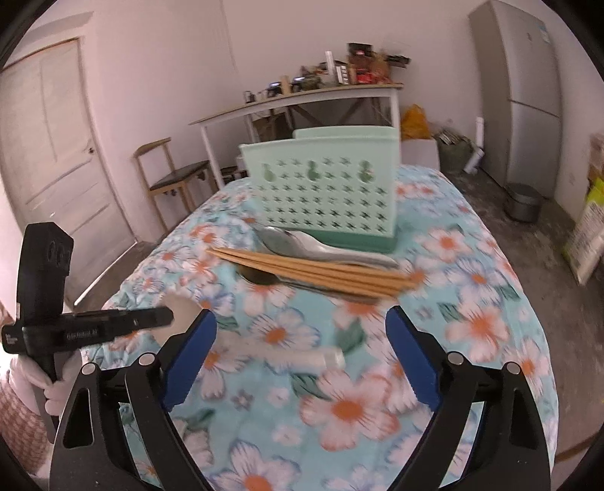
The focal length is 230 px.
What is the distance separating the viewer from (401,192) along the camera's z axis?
367 mm

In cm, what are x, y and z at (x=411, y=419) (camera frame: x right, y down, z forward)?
(7.8, 12.1, 11.6)

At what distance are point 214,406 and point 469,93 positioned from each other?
8.355 ft

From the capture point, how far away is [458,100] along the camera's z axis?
57.82 inches

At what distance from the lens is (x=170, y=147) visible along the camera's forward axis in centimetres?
159.5

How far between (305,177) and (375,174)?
81 mm

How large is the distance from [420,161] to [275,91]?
1213mm

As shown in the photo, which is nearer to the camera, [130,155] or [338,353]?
[338,353]

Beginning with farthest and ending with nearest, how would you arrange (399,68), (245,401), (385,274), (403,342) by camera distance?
1. (399,68)
2. (385,274)
3. (245,401)
4. (403,342)

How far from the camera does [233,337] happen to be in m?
0.200

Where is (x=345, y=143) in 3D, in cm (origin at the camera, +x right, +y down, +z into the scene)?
(4.4, -10.2, 21.6)

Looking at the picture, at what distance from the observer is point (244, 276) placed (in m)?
0.267

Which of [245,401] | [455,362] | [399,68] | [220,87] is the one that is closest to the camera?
[455,362]

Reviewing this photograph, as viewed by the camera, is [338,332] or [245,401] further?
[338,332]

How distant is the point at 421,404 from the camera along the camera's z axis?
0.406 ft

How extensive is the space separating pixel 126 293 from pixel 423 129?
2070 mm

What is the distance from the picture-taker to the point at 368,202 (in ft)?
0.824

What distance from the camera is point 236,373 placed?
0.558ft

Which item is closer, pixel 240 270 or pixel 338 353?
pixel 338 353

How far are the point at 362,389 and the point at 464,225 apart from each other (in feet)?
0.880

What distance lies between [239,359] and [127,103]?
1.985 meters

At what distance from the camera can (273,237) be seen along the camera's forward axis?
301 mm

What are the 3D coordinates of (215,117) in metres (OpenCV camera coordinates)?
(-0.503, -0.750, 1.156)
